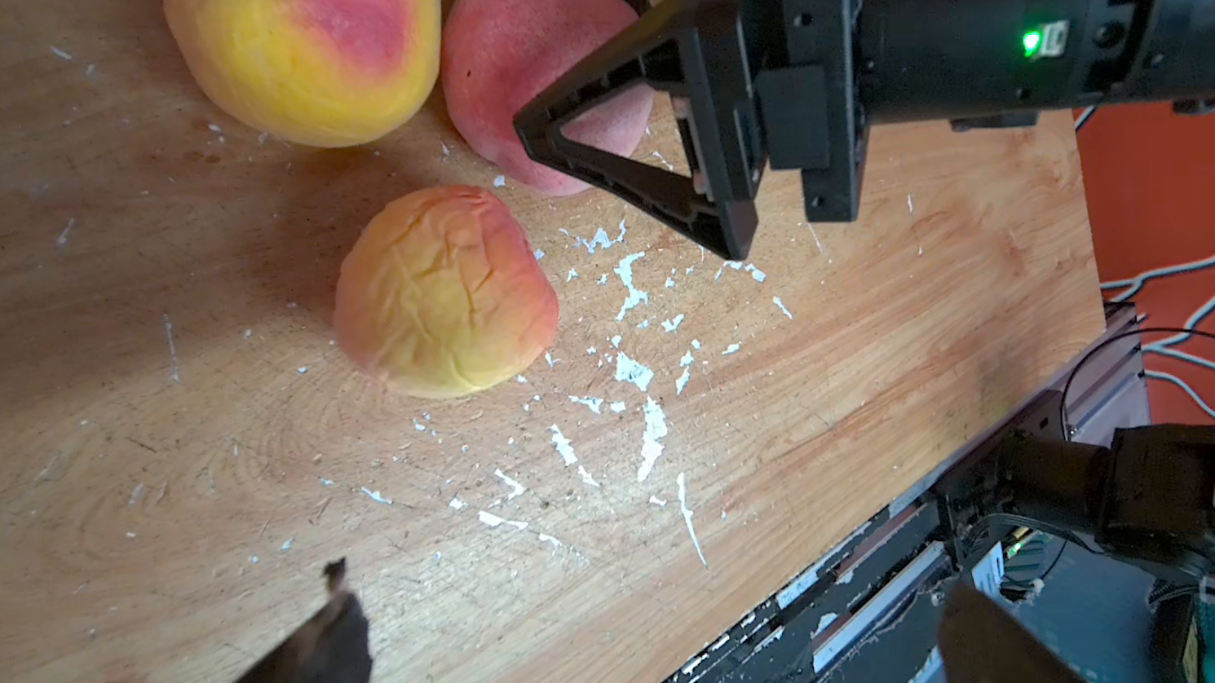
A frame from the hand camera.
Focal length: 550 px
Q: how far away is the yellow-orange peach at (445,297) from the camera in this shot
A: around 0.166 m
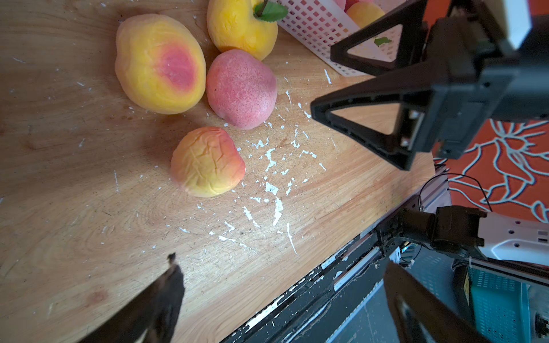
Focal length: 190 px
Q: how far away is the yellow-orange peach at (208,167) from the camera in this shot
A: around 0.177 m
